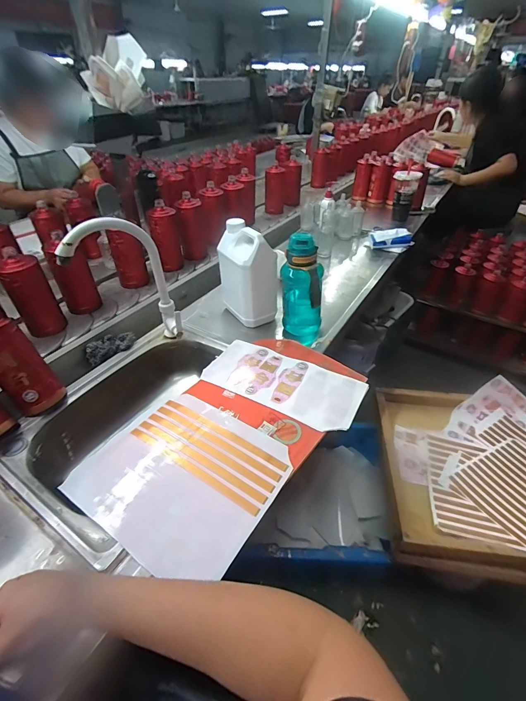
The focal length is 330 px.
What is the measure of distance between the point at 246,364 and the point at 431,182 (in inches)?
82.95

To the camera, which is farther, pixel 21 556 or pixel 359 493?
pixel 359 493

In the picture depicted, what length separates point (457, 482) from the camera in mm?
730

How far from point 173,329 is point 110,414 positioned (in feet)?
0.79

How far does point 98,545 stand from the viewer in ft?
1.49

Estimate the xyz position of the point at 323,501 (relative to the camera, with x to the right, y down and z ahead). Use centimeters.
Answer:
(18.0, 44.9, 97.8)

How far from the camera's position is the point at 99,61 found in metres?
0.84

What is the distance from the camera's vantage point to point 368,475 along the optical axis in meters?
1.02

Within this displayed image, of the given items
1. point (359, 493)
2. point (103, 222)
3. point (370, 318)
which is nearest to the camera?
point (103, 222)

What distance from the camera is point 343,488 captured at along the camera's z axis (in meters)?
0.99

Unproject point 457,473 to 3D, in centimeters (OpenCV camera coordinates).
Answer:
(44.4, 28.0, 75.0)

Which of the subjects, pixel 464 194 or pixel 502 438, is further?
pixel 464 194

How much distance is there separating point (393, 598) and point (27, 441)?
105.8cm

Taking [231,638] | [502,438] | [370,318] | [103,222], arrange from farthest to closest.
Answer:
1. [370,318]
2. [502,438]
3. [103,222]
4. [231,638]

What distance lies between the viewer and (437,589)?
0.96 metres

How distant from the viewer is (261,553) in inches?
30.33

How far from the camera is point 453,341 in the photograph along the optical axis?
1.74 m

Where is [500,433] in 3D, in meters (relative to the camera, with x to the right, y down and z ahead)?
(0.610, 0.213, 0.844)

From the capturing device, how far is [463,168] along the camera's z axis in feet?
7.10

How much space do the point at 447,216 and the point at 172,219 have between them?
2066 mm

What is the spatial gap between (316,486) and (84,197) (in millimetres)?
1225

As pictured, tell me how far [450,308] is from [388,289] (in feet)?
1.98

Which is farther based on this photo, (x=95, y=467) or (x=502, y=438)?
(x=502, y=438)
